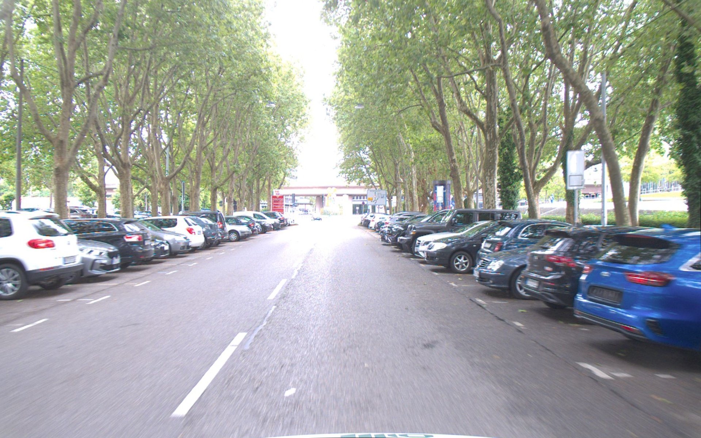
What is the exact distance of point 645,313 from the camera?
6232mm

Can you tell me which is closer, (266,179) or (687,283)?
(687,283)

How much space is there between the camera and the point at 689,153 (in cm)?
2426

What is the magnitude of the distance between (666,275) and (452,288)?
6.99 metres

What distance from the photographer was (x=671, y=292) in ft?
20.2

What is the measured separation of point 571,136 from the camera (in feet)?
122

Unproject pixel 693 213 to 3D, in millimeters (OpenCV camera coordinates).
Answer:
(13800, -69, 24088)

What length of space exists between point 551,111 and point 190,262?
36.2 metres

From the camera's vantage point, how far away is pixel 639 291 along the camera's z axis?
6.33 m

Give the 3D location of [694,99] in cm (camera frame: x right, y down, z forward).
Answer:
(1388, -456, 2420)

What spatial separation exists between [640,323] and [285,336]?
4132mm

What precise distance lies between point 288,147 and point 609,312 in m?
73.2

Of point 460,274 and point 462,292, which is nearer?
point 462,292

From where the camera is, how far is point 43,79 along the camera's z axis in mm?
47720

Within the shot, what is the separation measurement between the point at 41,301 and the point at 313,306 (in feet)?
17.7

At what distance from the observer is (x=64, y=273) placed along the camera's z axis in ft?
38.8

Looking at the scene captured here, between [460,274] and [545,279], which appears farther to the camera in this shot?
[460,274]

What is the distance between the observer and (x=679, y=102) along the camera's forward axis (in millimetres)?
24671

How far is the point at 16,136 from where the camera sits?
38.8m

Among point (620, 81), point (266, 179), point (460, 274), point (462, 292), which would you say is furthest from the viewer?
point (266, 179)

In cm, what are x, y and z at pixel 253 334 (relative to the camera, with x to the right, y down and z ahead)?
(-133, 147, 767)

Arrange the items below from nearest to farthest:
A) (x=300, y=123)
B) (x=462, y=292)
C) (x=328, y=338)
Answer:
(x=328, y=338)
(x=462, y=292)
(x=300, y=123)

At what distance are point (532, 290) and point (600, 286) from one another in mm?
2656
